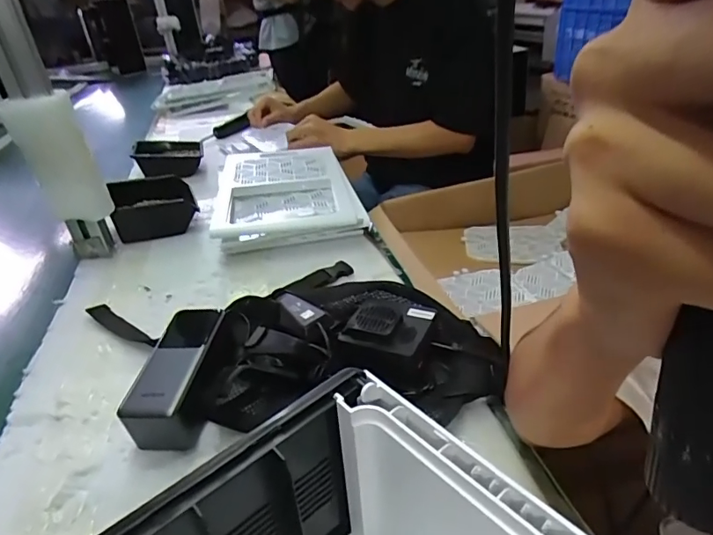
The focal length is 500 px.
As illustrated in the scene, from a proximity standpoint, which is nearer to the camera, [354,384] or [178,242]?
[354,384]

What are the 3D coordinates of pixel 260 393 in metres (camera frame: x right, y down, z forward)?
(-0.084, 0.111, 0.434)

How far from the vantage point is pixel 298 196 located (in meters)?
0.85

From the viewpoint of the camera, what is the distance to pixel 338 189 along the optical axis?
84.1 centimetres

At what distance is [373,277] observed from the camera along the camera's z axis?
2.143 feet

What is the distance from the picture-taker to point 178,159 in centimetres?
109.8

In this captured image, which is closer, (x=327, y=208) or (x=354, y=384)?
(x=354, y=384)

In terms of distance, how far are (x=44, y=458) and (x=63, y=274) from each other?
358 millimetres

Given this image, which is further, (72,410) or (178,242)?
(178,242)

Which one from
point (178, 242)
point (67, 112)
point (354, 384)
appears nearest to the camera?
point (354, 384)

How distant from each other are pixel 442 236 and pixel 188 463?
2.340 feet

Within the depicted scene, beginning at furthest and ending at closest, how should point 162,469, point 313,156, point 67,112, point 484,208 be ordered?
point 484,208
point 313,156
point 67,112
point 162,469

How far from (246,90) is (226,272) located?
147.0 centimetres

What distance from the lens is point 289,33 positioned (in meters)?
2.57

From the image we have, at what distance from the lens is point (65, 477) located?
1.322ft

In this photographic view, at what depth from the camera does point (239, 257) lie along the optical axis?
723 mm

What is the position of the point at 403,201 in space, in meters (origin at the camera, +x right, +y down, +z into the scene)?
(0.097, -0.136, 1.017)

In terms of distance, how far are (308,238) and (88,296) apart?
0.31m

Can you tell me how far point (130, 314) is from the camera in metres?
0.60

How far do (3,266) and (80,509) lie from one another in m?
0.65

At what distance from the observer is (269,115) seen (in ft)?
4.55

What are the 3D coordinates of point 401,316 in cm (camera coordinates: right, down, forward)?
(4.4, 4.7, 48.2)

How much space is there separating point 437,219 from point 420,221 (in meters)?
0.04
